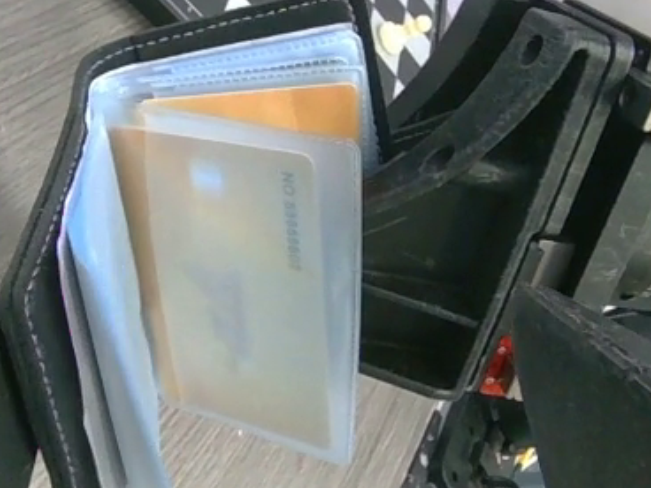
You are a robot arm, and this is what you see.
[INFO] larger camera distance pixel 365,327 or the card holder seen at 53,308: pixel 365,327
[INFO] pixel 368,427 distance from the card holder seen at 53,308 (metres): 0.315
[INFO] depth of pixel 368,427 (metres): 0.420
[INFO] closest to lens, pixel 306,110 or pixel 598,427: pixel 598,427
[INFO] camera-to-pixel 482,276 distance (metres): 0.194
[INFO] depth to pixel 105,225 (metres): 0.140
